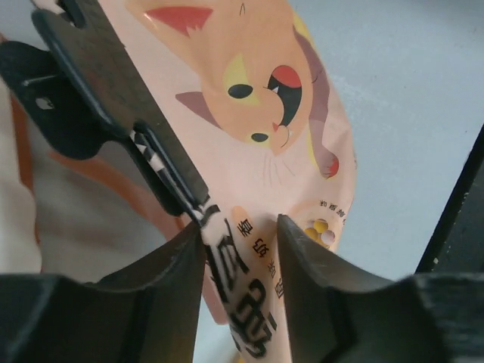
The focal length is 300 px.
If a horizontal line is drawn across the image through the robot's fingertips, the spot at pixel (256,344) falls below it.
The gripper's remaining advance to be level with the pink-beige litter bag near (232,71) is 49 millimetres.
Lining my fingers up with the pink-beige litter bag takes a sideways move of 4 millimetres left.
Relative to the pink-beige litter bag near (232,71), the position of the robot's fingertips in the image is lower.
